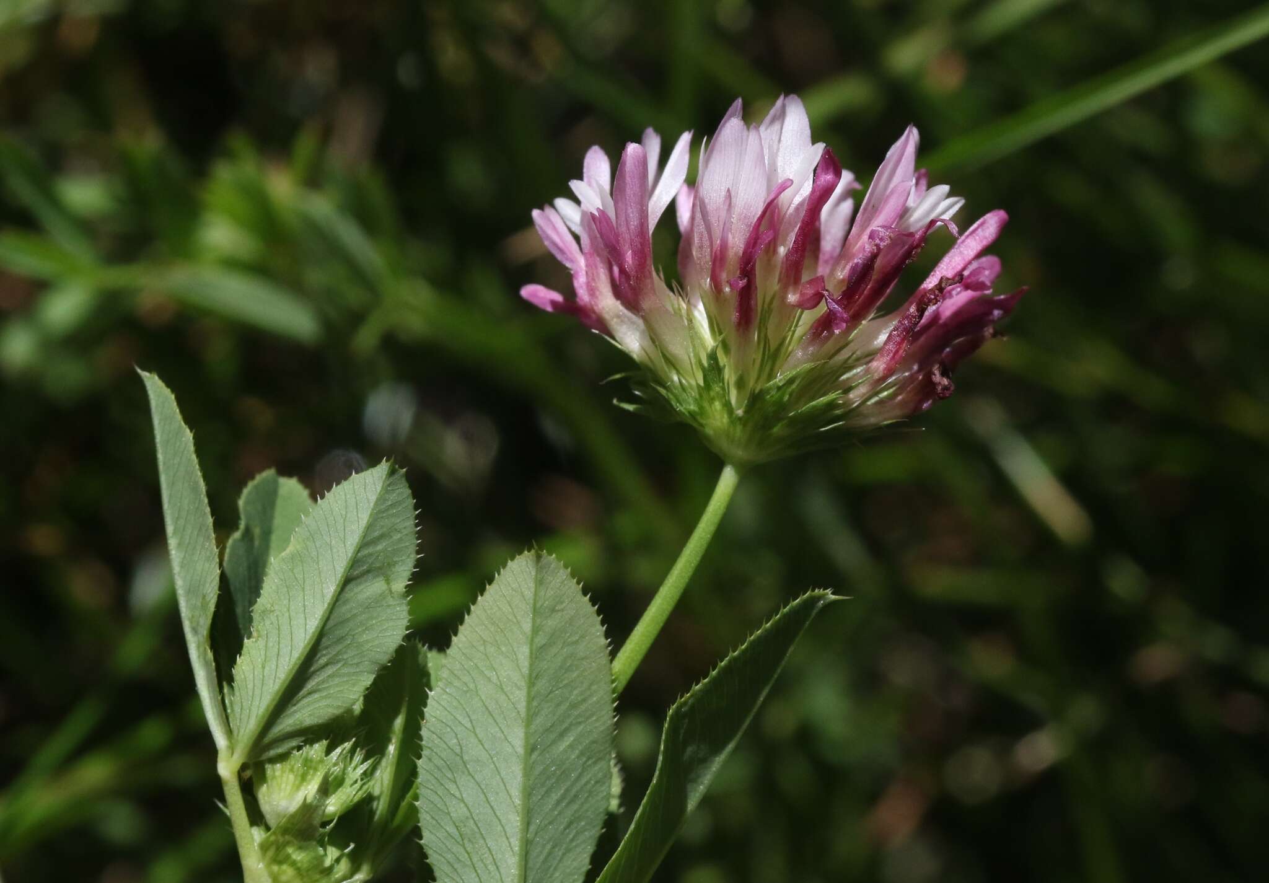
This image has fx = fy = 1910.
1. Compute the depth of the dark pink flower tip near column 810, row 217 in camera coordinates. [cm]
10.7 centimeters.
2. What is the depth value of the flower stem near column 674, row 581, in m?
0.096 meters.
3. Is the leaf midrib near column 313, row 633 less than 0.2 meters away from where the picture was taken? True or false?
True.
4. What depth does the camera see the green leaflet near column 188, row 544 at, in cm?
9.8 centimeters.
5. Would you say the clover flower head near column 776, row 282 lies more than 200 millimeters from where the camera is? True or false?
False.
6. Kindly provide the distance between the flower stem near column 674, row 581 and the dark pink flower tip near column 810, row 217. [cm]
2.4 centimeters.
